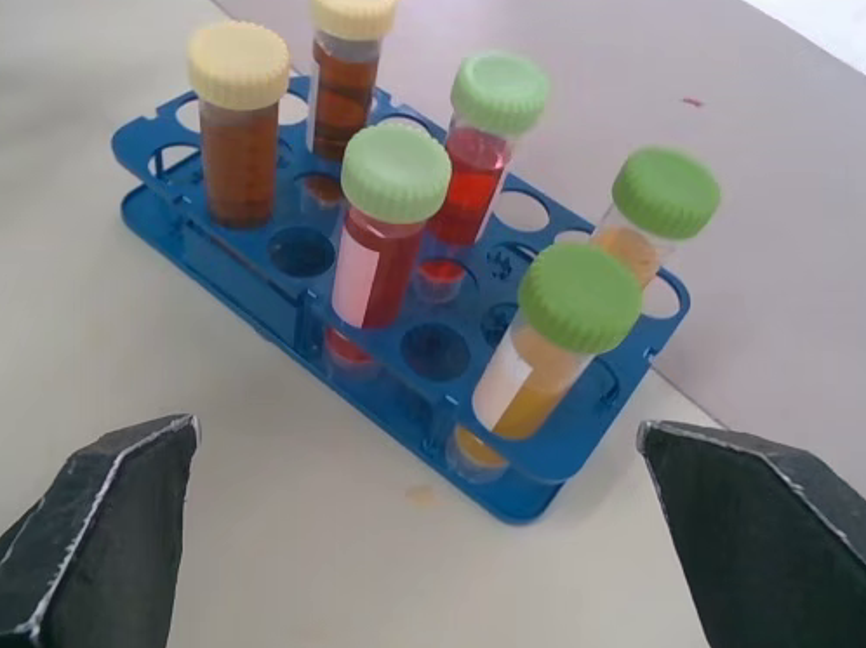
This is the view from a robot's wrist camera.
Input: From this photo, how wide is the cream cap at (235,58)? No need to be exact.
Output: roughly 3cm
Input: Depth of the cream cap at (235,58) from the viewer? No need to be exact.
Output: Looks like 23cm.
